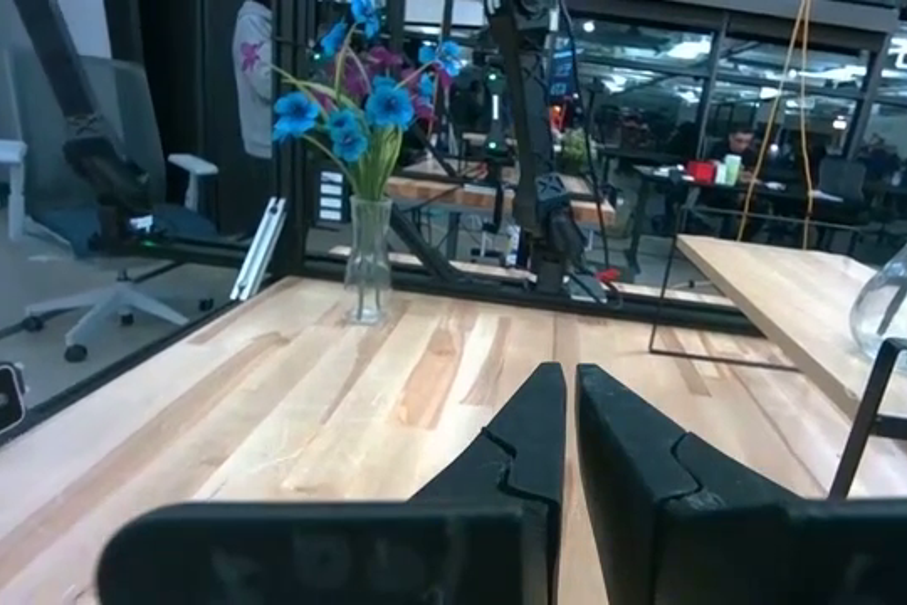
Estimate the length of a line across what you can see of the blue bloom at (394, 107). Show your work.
True span ~ 4.1 cm
Endpoints: (365, 104), (413, 109)
Span in the image = sqrt((413 - 365)**2 + (109 - 104)**2) = 48 px
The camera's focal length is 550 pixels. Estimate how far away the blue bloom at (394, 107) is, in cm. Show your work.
Distance = focal length * true span / span in the image = 550 * 4.1 / 48 = 47.0 cm
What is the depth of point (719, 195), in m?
4.528
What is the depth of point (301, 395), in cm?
47.5
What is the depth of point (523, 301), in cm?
76.7
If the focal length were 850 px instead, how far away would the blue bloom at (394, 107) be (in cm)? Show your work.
Distance = focal length * true span / span in the image = 850 * 4.1 / 48 = 72.6 cm
